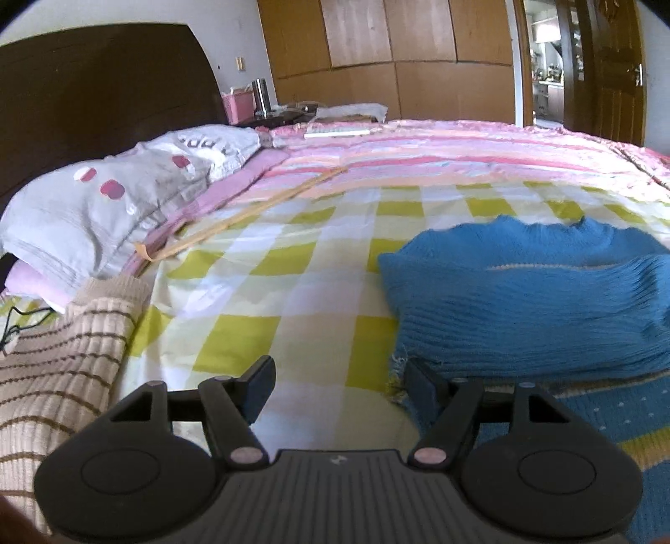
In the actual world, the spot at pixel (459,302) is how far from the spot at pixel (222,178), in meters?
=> 0.53m or so.
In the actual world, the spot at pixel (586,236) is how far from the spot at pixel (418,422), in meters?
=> 0.26m or so.
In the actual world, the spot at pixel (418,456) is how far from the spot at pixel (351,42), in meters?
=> 2.25m or so.
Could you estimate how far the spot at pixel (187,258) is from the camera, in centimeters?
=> 34cm, roughly.
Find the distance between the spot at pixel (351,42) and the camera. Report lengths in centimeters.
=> Roughly 158cm from the viewpoint.
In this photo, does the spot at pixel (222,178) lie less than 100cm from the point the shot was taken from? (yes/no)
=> Yes.
